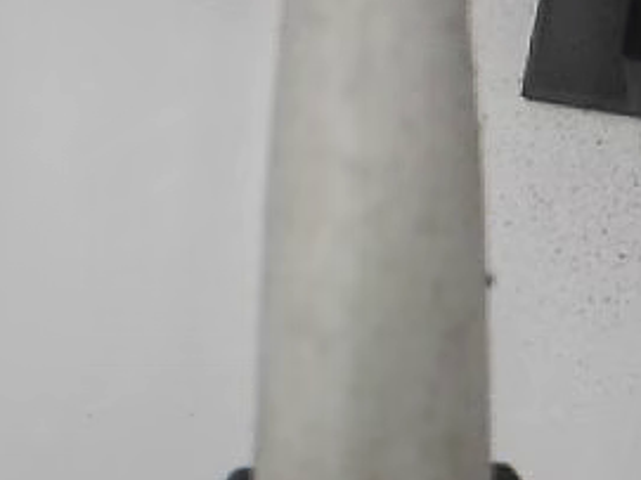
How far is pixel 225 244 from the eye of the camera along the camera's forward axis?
0.329 meters

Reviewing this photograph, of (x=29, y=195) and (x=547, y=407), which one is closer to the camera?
(x=547, y=407)

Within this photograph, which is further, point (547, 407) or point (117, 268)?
point (117, 268)

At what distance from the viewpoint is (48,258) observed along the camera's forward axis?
345 mm

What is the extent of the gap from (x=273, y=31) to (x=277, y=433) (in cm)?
24.9

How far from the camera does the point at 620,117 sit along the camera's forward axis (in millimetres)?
297

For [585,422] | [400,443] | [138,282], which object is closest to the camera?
[400,443]

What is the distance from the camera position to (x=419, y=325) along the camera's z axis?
84 mm

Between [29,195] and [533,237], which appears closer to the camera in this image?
[533,237]

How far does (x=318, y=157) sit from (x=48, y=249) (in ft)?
0.888

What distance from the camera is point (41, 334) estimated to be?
1.135ft

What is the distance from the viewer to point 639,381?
29.6 centimetres

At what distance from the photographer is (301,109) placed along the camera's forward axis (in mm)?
87

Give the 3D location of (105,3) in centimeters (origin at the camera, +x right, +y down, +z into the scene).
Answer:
(-6.0, -6.6, 33.8)

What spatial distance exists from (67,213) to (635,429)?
6.75 inches

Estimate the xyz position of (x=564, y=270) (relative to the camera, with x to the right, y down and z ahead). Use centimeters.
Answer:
(6.4, 0.8, 30.1)

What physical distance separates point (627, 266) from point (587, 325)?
0.061ft

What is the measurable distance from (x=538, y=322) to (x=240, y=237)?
87 millimetres

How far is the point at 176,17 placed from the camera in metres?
0.332

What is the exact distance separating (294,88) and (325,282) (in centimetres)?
1.5

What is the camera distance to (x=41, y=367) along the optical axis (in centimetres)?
34.6

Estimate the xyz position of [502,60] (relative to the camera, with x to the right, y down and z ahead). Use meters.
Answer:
(0.048, -0.047, 0.306)

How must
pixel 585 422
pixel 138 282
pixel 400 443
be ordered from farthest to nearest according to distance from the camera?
pixel 138 282 → pixel 585 422 → pixel 400 443
